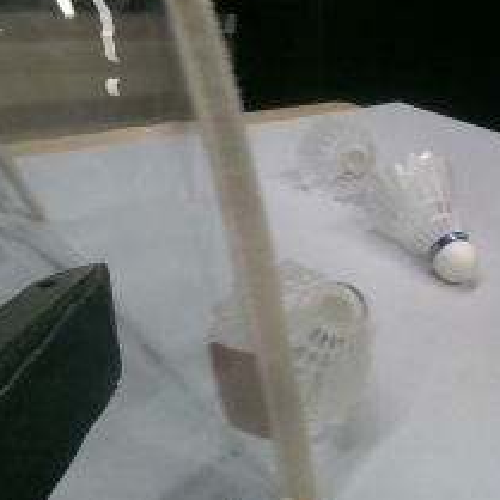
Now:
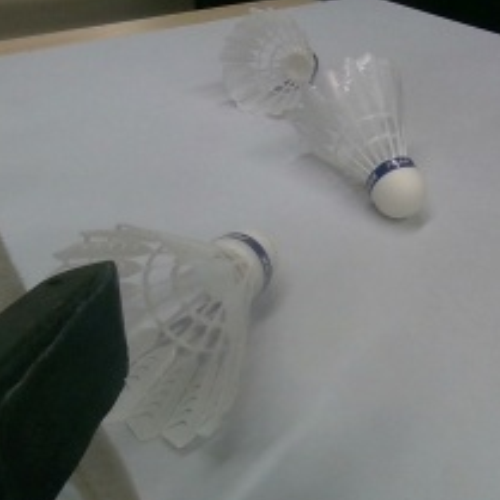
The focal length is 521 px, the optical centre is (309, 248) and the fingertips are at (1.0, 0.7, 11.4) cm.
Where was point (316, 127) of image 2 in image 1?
[385, 208]
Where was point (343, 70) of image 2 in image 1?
[408, 163]
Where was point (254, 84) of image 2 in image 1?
[322, 174]
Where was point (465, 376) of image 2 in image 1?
out of view
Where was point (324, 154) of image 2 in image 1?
[388, 230]
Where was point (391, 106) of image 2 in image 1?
[447, 192]
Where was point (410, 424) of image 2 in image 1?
[486, 433]
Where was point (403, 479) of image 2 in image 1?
[486, 471]
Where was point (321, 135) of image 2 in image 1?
[389, 214]
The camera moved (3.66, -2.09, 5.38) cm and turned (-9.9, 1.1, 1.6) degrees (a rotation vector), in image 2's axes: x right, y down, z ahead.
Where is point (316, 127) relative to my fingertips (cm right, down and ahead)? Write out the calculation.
In image 1: (385, 208)
Lens distortion: small
Corrected for the turn = (385, 208) rotated by (9.9, -1.1, -1.6) degrees = (374, 113)
Parallax in x = 374 - 316 = 58 px
Pixels from centre = 374 - 309 = 65 px
Depth = (focal length * move right - pixels from centre * move ahead) / parallax = (521 * 3.66 - 65 * 5.38) / 58 = (1906.86 - 349.7) / 58 = 1557.16 / 58 = 26.8 cm
Right of the camera = (x - centre x) * depth / focal length = (316 - 309) * 26.8 / 521 = 0.4 cm
Down from the camera = (y - centre y) * depth / focal length = (127 - 248) * 26.8 / 521 = -6.2 cm
From the fingertips = (right, down, depth) - fingertips = (0.4, -6.2, 26.8) - (1.0, 0.7, 11.4) = (-0.6, -6.9, 15.4) cm
Between the fingers? no
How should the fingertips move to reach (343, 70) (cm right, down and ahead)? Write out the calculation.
In image 1: (408, 163)
Lens distortion: small
Corrected for the turn = (408, 163) rotated by (9.9, -1.1, -1.6) degrees = (398, 65)
Parallax in x = 398 - 343 = 55 px
Pixels from centre = 398 - 309 = 89 px
Depth = (focal length * move right - pixels from centre * move ahead) / parallax = (521 * 3.66 - 89 * 5.38) / 55 = (1906.86 - 478.82) / 55 = 1428.04 / 55 = 26.0 cm
Right of the camera = (x - centre x) * depth / focal length = (343 - 309) * 26.0 / 521 = 1.7 cm
Down from the camera = (y - centre y) * depth / focal length = (70 - 248) * 26.0 / 521 = -8.9 cm
From the fingertips = (right, down, depth) - fingertips = (1.7, -8.9, 26.0) - (1.0, 0.7, 11.4) = (0.7, -9.6, 14.6) cm
Between the fingers? no
